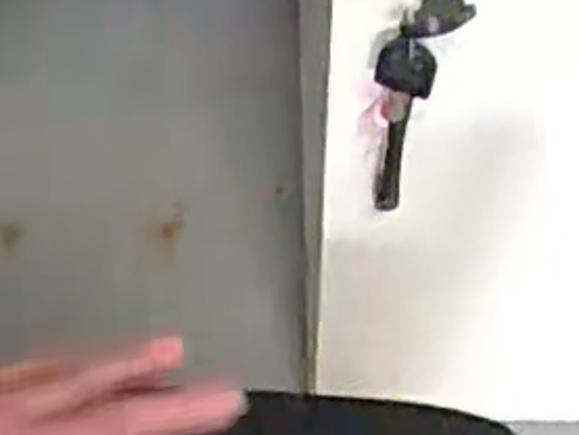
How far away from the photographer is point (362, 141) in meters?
0.583

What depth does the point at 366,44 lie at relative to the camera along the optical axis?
531 mm

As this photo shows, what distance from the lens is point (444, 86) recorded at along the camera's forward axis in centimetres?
54.5

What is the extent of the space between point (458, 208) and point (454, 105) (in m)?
0.081

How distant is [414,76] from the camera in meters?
0.515

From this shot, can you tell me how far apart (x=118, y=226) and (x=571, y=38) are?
0.836m

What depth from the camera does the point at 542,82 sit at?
21.53 inches

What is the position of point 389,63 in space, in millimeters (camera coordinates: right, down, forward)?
(41, -63, 508)

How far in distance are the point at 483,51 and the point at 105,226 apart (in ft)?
2.704

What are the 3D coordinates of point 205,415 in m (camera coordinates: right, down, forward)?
(-0.032, 0.074, 0.469)

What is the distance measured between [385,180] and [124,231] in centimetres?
73.7

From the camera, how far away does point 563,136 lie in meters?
0.574

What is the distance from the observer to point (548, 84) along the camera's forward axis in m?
0.547

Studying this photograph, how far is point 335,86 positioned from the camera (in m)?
0.555

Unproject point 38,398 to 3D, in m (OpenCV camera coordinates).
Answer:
(-0.095, 0.068, 0.465)

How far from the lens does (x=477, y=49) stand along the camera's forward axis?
529 millimetres

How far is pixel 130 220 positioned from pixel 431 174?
749mm

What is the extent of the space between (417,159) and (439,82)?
55 mm
